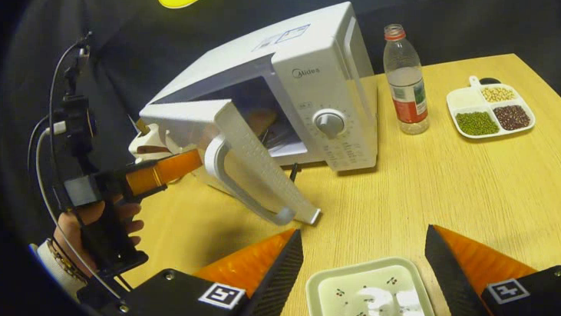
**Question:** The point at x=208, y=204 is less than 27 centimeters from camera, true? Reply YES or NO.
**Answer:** NO

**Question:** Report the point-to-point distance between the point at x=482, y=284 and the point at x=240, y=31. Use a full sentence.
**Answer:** The Euclidean distance from the point at x=482, y=284 to the point at x=240, y=31 measures 80.8 centimeters.

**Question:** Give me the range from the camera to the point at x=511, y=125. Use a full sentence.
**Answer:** By my estimate, the point at x=511, y=125 is 25.5 centimeters from the camera.

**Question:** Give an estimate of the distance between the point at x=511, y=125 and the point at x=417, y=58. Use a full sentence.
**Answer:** The point at x=417, y=58 lies at a distance from the point at x=511, y=125 of about 20.5 centimeters.

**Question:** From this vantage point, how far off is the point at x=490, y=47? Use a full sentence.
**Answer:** In camera coordinates, the point at x=490, y=47 has a depth of 41.2 centimeters.

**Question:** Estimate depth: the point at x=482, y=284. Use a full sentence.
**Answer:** In camera coordinates, the point at x=482, y=284 has a depth of 6.2 centimeters.

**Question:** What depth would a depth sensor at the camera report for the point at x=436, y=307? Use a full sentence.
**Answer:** The distance from the camera to the point at x=436, y=307 is 19.1 centimeters.

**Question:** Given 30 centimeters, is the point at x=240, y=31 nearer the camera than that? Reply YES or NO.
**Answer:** NO

